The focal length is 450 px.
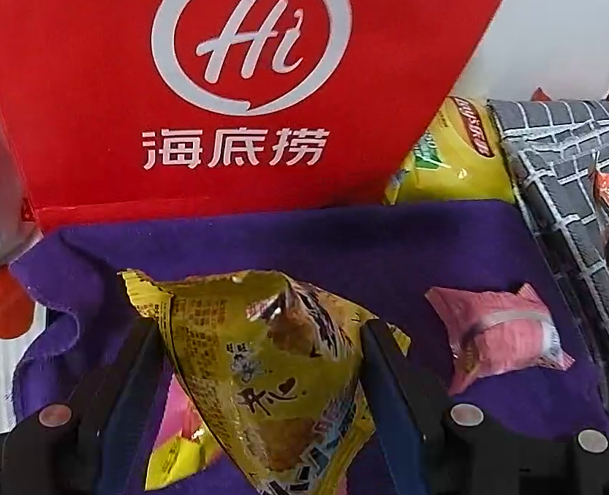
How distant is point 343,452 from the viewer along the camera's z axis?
112mm

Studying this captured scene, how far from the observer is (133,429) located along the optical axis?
85 millimetres

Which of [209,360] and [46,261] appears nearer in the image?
[209,360]

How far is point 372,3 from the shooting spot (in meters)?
0.165

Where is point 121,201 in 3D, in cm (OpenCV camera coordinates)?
(-10.0, -2.4, 23.1)

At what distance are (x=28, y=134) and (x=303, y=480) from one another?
0.585 feet

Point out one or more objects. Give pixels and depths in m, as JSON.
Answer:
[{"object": "yellow snack", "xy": [275, 387], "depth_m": 0.097}, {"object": "purple cloth", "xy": [305, 240], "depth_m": 0.285}]

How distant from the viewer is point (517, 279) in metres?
0.311

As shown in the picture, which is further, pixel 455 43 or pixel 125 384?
pixel 455 43

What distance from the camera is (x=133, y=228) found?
240mm

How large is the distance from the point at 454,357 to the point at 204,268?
0.169 metres

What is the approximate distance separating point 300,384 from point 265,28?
0.447 feet

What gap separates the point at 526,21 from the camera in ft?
1.186

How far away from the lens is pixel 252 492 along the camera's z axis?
0.210 metres

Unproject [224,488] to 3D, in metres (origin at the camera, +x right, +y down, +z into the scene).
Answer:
(-0.038, 0.126, 0.207)

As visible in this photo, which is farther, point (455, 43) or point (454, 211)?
point (454, 211)

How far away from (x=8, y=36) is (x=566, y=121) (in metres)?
0.461

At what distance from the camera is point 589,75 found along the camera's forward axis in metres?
0.467
